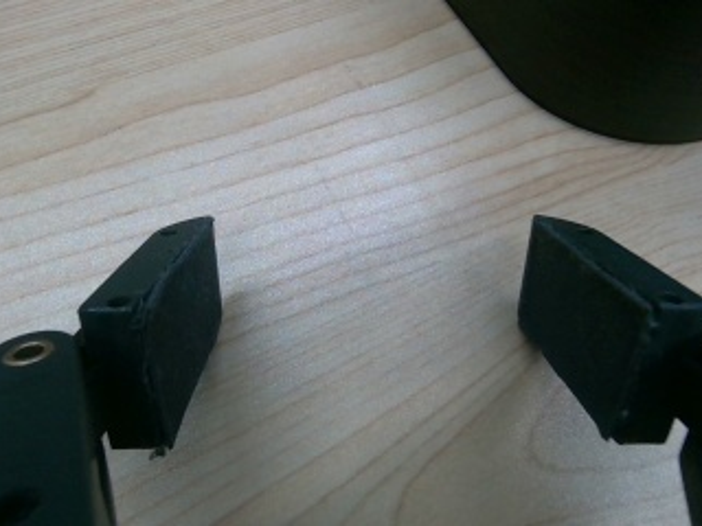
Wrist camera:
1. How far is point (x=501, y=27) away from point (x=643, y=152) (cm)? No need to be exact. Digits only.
5
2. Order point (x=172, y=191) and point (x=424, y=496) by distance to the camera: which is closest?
point (x=424, y=496)
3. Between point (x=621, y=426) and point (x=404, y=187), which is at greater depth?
point (x=404, y=187)
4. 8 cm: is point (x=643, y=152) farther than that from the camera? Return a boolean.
true
